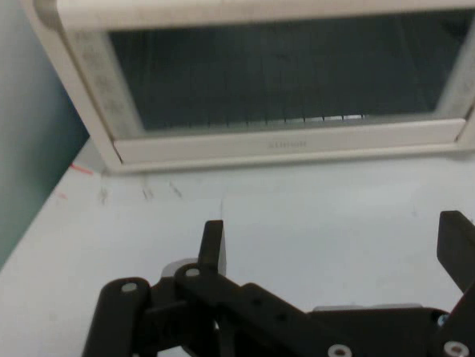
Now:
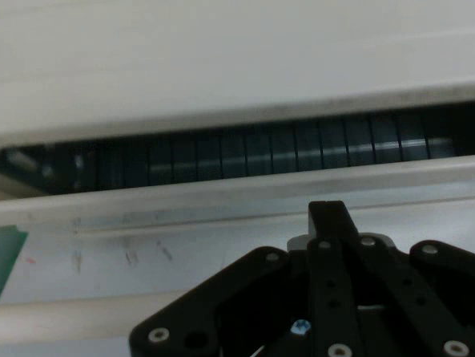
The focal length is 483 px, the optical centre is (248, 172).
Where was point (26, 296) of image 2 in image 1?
[56, 220]
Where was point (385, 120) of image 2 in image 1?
[349, 94]
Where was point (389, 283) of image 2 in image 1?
out of view
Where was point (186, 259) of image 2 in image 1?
[192, 195]
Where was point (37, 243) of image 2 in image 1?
[70, 183]
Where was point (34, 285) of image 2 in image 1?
[63, 212]
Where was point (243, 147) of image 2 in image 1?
[244, 107]
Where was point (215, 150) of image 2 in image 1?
[222, 109]
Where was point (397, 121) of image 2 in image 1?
[357, 95]
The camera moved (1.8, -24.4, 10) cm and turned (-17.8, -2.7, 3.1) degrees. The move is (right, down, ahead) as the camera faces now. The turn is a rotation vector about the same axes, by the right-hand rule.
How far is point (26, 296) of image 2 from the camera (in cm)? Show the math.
Match in image 1: (56, 220)
Lens distortion: small
With the camera's turn undone = (56, 220) rotated by (17.8, 2.7, -3.1) degrees = (78, 79)
Parallax in y = 79 - 296 = -217 px
Pixels from centre = 79 - 172 = -93 px
Depth = (focal length * move down - pixels from centre * move ahead) / parallax = (483 * (-24.4) - (-93) * 10) / (-217) = (-11785.2 - (-930)) / (-217) = -10855.2 / (-217) = 50.0 cm
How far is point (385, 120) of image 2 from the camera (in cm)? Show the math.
Match in image 1: (349, 94)
Lens distortion: small
With the camera's turn undone = (349, 94) rotated by (17.8, 2.7, -3.1) degrees = (376, -83)
Parallax in y = -83 - 120 = -203 px
Pixels from centre = -83 - 172 = -255 px
Depth = (focal length * move down - pixels from centre * move ahead) / parallax = (483 * (-24.4) - (-255) * 10) / (-203) = (-11785.2 - (-2550)) / (-203) = -9235.2 / (-203) = 45.5 cm
